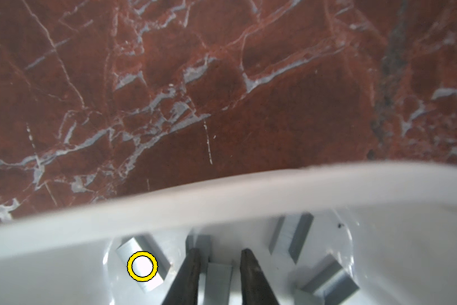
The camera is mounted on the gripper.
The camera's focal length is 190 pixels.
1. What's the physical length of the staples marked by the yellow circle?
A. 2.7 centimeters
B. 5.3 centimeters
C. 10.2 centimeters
A
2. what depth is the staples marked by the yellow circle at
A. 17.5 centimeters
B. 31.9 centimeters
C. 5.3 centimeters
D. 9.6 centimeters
D
